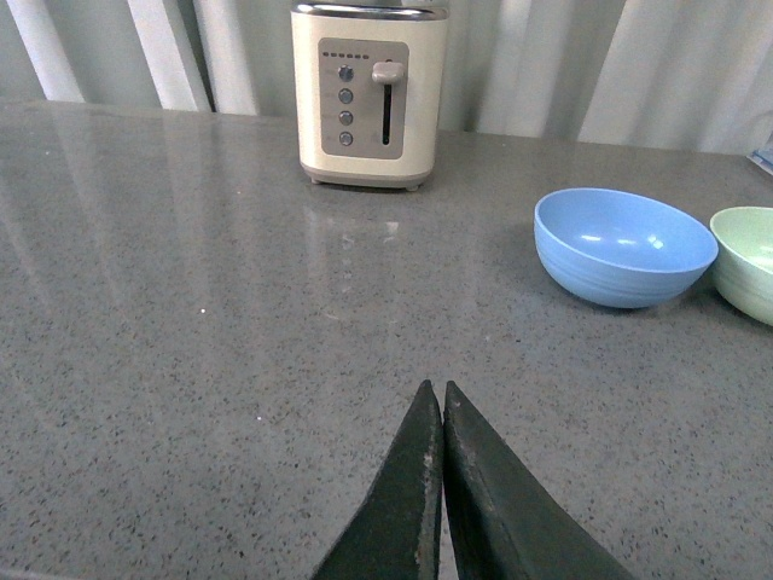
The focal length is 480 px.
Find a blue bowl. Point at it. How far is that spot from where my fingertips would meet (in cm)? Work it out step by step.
Where the fingertips would meet: pixel (428, 399), depth ≈ 10.2 cm
Blue bowl: pixel (623, 250), depth ≈ 41.3 cm
Forward = object depth - fingertip depth = 41.3 - 10.2 = 31.1 cm
Right of the fingertips ≈ 19.6 cm
Down from the fingertips ≈ -6.2 cm
Total distance = sqrt(forward^2 + right^2 + down^2) = sqrt(31.1^2 + 19.6^2 + (-6.2)^2) = 37.3 cm
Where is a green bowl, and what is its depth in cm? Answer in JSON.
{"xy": [742, 230], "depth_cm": 40.0}
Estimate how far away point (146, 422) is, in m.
0.267
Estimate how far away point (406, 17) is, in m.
0.421
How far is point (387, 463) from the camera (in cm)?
7.4
